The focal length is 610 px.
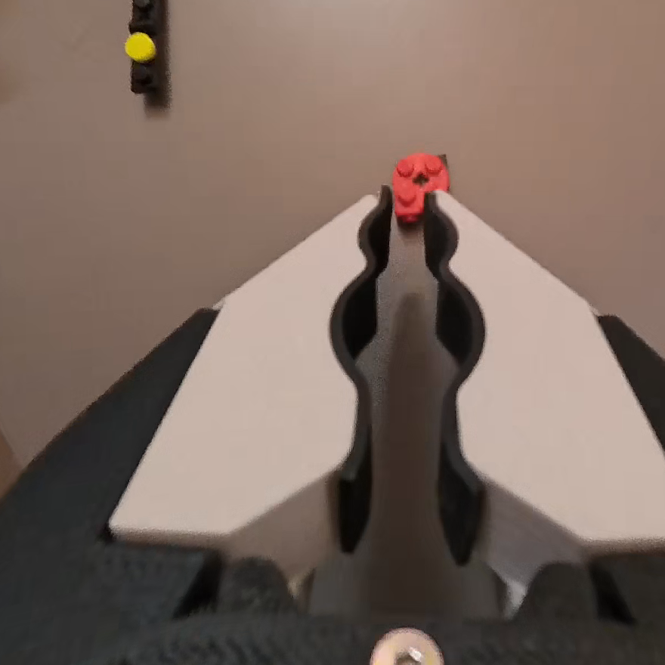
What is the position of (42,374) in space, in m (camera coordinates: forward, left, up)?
(0.191, 0.080, -0.009)

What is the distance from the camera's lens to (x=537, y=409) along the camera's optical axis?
0.255ft

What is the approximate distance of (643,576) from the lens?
0.200 feet

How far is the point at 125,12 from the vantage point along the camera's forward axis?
0.19m

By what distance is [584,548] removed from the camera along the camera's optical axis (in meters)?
0.06

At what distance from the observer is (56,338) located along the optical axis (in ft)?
0.62

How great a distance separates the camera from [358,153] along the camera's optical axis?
6.92 inches

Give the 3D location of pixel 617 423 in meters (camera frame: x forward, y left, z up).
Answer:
(0.074, -0.036, -0.011)

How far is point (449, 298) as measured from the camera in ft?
0.34

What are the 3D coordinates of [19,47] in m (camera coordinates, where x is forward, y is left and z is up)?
(0.197, 0.097, 0.092)

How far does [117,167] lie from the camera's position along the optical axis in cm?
18.9

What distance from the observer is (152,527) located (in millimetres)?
71
